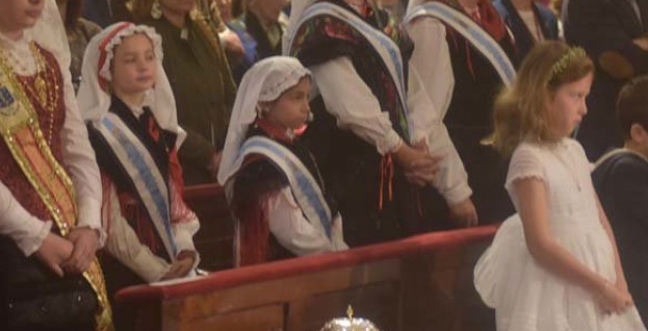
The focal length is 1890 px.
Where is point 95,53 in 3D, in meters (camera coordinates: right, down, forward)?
(-0.75, -0.37, 6.19)

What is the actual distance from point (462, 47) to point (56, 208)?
7.02 feet

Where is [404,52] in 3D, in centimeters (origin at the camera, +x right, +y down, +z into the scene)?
(30, -42, 705)

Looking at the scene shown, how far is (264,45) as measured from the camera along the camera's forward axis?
894cm

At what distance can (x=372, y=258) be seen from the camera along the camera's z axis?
6281mm

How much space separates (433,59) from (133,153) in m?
1.45

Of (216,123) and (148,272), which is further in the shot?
(216,123)

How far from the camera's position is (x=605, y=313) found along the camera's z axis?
590cm

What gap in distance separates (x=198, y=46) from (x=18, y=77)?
2141mm

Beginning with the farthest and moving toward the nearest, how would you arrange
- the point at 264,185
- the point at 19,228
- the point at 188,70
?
the point at 188,70, the point at 264,185, the point at 19,228

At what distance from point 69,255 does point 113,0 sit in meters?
2.65

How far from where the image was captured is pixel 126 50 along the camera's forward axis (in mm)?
6154

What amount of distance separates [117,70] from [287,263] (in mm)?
862

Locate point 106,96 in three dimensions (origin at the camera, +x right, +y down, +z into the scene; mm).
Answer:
(-706, -225, 6157)

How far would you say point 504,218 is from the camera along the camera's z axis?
7.34 metres

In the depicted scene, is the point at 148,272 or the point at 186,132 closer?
the point at 148,272

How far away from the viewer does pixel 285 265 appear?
595cm

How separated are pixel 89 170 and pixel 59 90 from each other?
0.84 ft

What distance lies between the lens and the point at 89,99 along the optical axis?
617cm

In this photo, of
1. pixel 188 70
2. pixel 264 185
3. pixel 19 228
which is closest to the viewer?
pixel 19 228

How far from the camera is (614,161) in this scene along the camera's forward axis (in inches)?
250

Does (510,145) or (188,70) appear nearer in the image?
(510,145)

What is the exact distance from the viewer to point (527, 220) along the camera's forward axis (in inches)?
231
